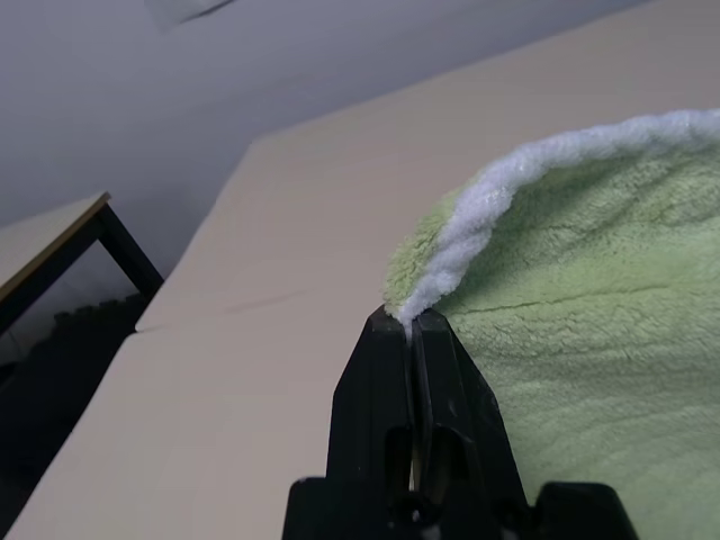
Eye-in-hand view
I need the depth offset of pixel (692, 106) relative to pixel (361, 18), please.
-45.5 centimeters.
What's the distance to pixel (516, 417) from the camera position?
13.7 centimeters.
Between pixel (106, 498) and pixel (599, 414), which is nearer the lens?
Pixel (599, 414).
